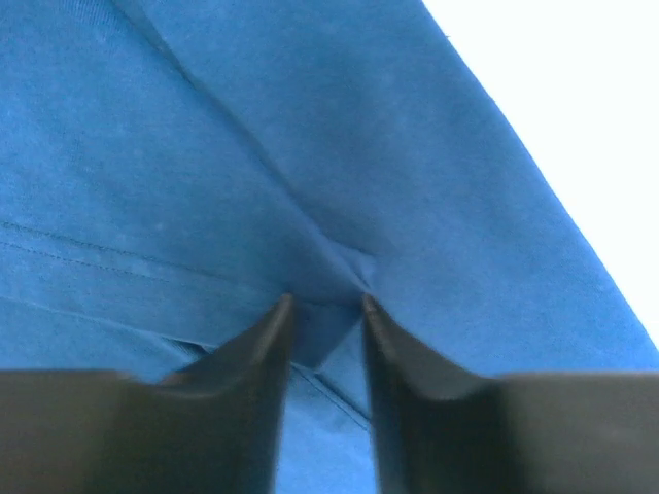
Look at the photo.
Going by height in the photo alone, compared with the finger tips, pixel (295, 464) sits lower.
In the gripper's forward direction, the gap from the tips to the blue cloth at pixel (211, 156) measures 2.6 centimeters.
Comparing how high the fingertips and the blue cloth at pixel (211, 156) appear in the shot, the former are lower.
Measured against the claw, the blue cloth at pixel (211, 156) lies left.
